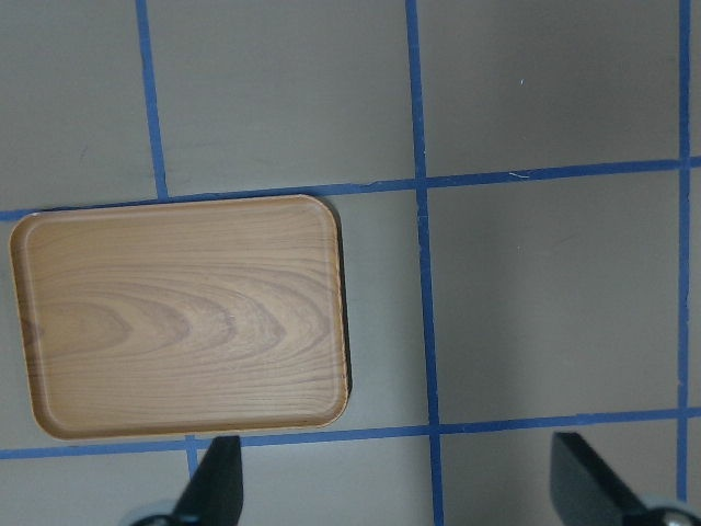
> Would the hand remain short of the wooden tray at pixel (188, 317) following a 69 cm forward move along its axis? Yes or no?
no
> to reach the wooden tray at pixel (188, 317) do the jaws go right? Yes or no?
no
